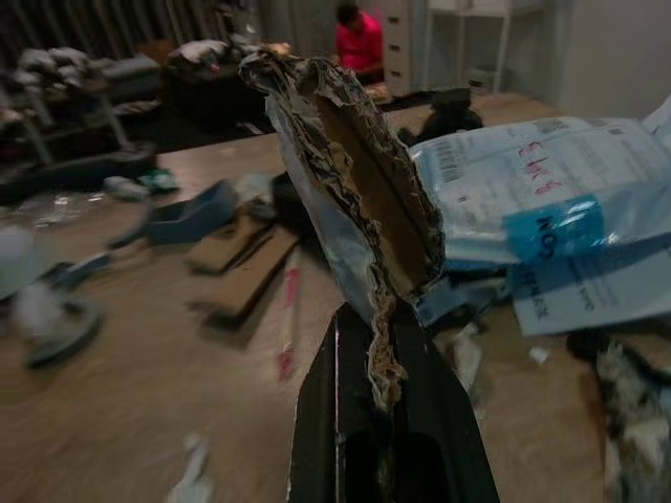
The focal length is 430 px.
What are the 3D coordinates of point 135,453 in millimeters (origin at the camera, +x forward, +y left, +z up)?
(243, 111, -114)

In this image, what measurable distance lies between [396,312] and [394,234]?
0.021 meters

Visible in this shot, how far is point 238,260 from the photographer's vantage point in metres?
0.384

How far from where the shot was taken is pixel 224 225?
1.366 ft

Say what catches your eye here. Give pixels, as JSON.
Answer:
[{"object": "torn blue-and-white padded paper mailer", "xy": [361, 178]}]

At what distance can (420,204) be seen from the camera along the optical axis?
0.338 feet

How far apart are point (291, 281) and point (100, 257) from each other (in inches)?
7.37

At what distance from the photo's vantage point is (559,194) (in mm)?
282

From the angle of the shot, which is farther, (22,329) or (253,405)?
(22,329)

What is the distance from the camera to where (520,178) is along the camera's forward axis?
0.306 metres

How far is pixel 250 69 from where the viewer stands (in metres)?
0.099

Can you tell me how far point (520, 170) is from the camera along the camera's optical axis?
0.310 meters

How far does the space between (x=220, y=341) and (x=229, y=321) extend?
0.065 ft

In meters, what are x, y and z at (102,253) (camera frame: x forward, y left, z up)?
(0.400, 0.214, -0.003)

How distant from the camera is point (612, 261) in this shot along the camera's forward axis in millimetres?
276

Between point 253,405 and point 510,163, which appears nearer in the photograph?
point 253,405

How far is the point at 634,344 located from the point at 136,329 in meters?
0.337

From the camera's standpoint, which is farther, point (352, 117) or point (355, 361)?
point (352, 117)
